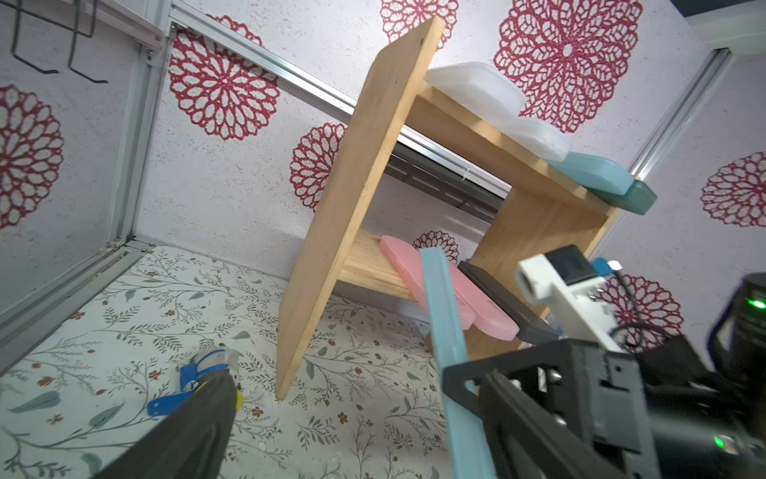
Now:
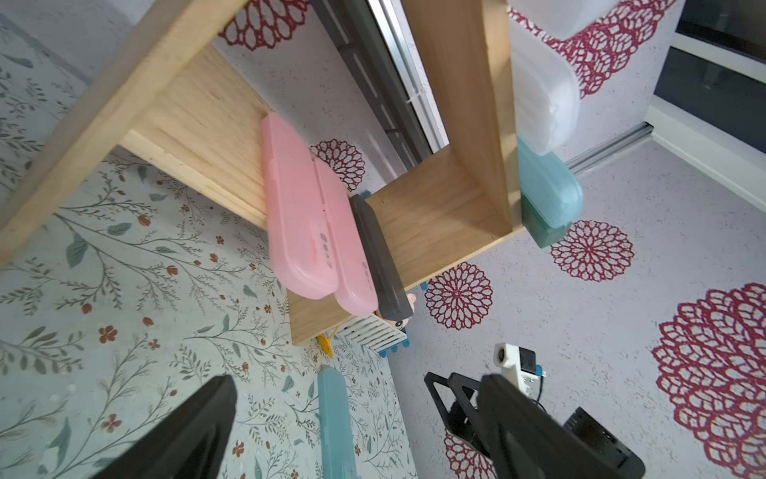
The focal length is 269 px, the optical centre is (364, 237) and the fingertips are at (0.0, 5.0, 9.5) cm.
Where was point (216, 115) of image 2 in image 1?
[360, 250]
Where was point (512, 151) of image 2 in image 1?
[547, 168]
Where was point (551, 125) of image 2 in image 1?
[549, 146]
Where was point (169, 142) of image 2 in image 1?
[354, 269]
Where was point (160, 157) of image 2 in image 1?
[353, 277]
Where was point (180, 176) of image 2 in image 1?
[363, 285]
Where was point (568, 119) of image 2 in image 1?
[556, 138]
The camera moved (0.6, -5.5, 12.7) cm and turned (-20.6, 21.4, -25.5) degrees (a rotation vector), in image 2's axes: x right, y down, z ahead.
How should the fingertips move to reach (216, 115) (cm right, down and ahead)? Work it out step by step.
Match in image 1: (360, 250)
Lens distortion: small
Corrected for the turn = (360, 250) rotated by (20.6, -21.4, 25.5) degrees = (271, 121)
Disparity in x = 271 - 216 = 55 px
Pixels from centre = 271 - 364 = -93 px
Depth = (focal length * move right - pixels from centre * move ahead) / disparity = (269 * 0.6 - (-93) * 12.7) / 55 = (161.4 - (-1181.1)) / 55 = 1342.5 / 55 = 24.4 cm
Right of the camera: about -13.5 cm
Down from the camera: about -10.4 cm
From the fingertips = (right, down, depth) - fingertips = (-13.5, -10.4, 24.4) - (0.0, 5.0, 9.5) = (-13.5, -15.4, 14.9) cm
Between the fingers? no
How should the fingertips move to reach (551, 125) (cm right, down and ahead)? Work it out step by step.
Match in image 1: (549, 146)
Lens distortion: small, but non-square pixels can throw off triangulation
Depth by eye: about 18.6 cm
Right of the camera: about 13.1 cm
Down from the camera: about -7.3 cm
From the fingertips = (right, down, depth) - fingertips = (13.1, -7.3, 18.6) - (0.0, 5.0, 9.5) = (13.1, -12.3, 9.1) cm
Between the fingers? no
